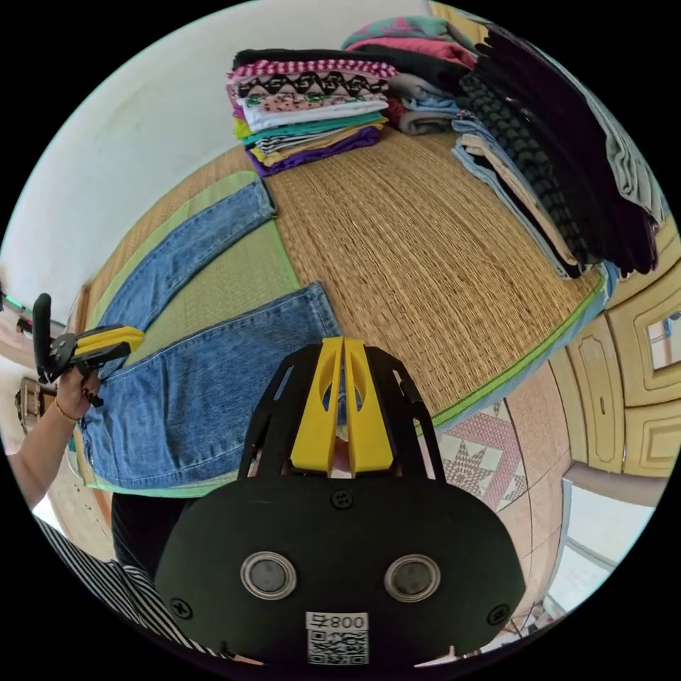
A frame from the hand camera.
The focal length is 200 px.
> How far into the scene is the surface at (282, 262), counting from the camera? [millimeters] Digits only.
305
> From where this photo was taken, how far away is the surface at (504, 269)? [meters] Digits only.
0.245
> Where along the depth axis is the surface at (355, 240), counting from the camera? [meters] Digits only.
0.295
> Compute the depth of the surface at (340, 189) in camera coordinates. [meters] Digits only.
0.329
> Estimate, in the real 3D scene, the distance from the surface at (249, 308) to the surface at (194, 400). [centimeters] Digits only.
18.3
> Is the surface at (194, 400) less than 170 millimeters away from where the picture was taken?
no
